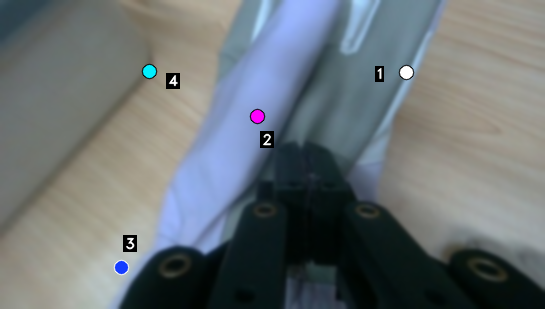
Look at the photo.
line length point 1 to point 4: 179 millimetres
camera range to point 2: 111 millimetres
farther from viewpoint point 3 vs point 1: Point 3
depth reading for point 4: 209 millimetres
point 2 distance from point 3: 118 millimetres
